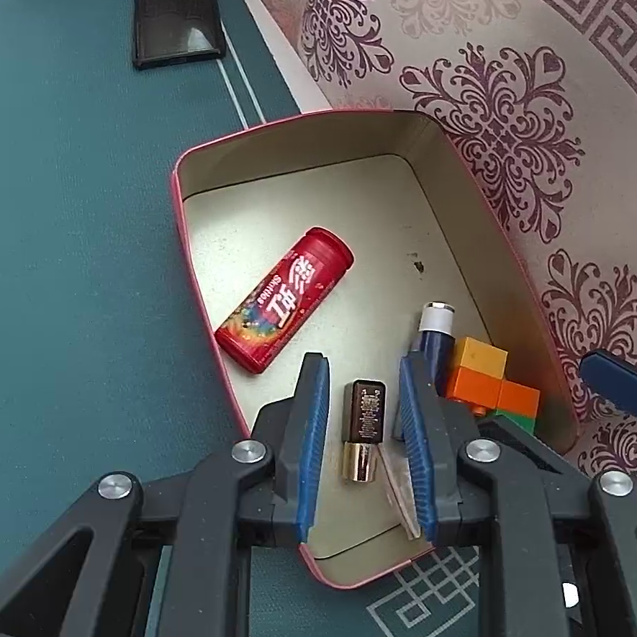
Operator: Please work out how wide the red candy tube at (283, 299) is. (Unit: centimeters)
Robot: approximately 3.2 centimeters
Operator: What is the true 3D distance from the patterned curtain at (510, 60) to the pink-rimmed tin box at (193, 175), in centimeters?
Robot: approximately 19.3 centimeters
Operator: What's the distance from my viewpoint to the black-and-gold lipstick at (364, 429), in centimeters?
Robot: approximately 22.9 centimeters
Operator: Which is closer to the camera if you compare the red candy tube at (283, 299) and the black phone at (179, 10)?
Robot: the red candy tube
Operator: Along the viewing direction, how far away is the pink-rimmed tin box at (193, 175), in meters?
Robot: approximately 0.244 meters
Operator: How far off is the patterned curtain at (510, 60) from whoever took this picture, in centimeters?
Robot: approximately 21.8 centimeters
